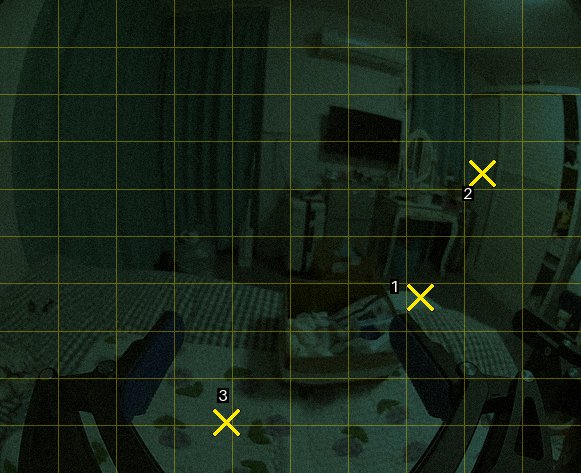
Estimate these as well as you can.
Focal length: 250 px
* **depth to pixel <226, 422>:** 0.30 m.
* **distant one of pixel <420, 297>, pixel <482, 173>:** Pixel <482, 173>.
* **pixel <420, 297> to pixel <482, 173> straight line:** 2.21 m.
